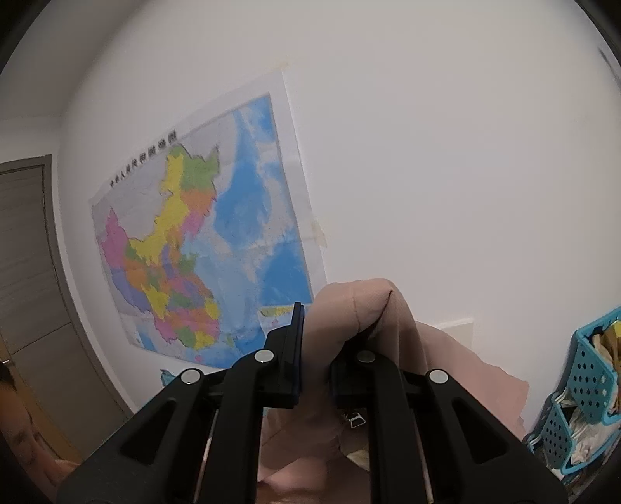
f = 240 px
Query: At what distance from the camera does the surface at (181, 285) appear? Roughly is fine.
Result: The surface at (181, 285) appears at a camera distance of 57 centimeters.
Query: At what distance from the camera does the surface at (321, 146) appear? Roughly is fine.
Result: The surface at (321, 146) appears at a camera distance of 39 centimeters.
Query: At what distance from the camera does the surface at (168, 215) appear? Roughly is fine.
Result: The surface at (168, 215) appears at a camera distance of 53 centimeters.
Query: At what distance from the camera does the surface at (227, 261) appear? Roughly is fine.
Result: The surface at (227, 261) appears at a camera distance of 50 centimeters.
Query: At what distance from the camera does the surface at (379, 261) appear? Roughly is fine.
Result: The surface at (379, 261) appears at a camera distance of 41 centimeters.
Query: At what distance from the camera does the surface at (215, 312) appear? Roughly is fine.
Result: The surface at (215, 312) appears at a camera distance of 55 centimeters.
